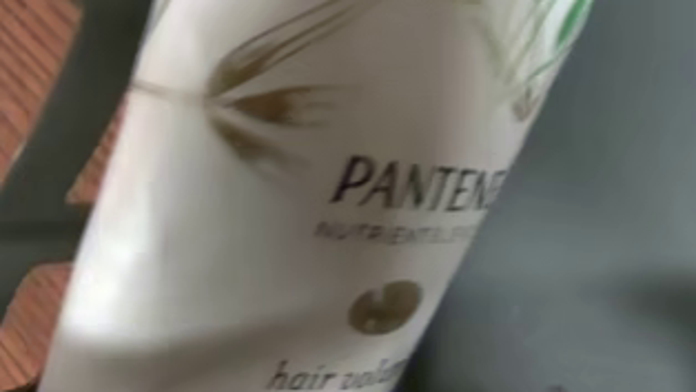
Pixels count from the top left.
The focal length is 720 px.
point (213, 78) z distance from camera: 7.1 cm
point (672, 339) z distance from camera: 11.5 cm
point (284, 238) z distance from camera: 7.9 cm
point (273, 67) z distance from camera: 7.2 cm
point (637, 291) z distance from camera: 11.7 cm
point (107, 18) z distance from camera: 7.4 cm
